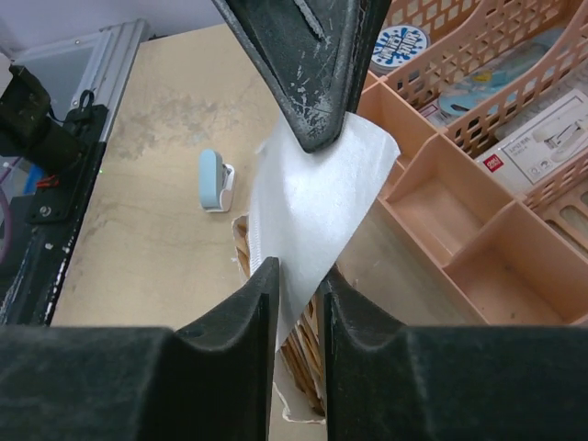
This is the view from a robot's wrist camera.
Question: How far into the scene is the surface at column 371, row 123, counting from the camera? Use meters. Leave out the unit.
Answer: 0.110

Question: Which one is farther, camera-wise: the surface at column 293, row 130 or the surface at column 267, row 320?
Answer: surface at column 293, row 130

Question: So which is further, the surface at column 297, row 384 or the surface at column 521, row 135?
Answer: surface at column 521, row 135

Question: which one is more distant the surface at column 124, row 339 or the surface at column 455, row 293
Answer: surface at column 455, row 293

